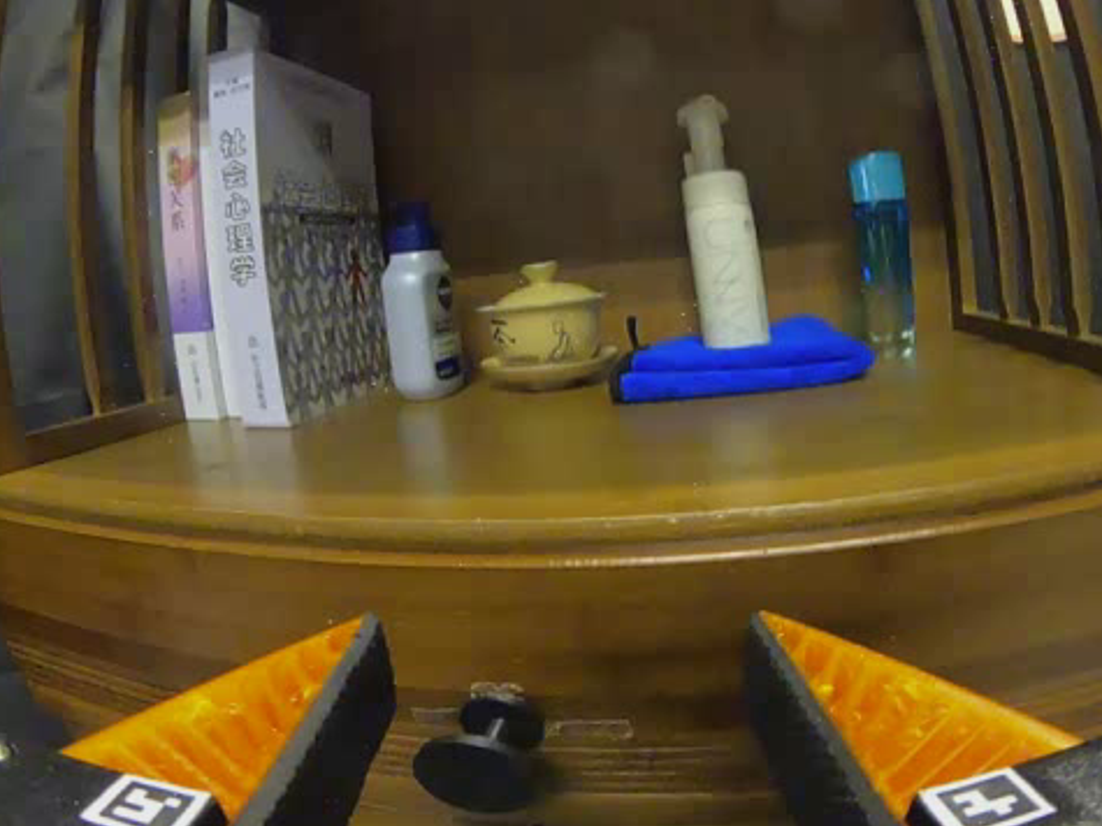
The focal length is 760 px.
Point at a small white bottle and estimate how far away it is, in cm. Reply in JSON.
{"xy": [416, 279], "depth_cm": 46.2}
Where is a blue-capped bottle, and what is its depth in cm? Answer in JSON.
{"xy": [880, 175], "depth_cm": 44.2}
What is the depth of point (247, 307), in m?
0.406
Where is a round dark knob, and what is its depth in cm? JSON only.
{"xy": [467, 766], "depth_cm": 17.9}
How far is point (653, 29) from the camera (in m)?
0.560
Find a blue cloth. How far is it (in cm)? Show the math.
Location: (808, 353)
Opposite edges: (620, 374), (864, 343)
Span in the image = √((864 - 620)² + (374 - 343)²) = 246 px
Real span ≈ 13.5 cm
Depth = focal length · real span / span in the image = 760 · 13.5 / 246 = 41.7 cm
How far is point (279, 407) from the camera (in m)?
0.406
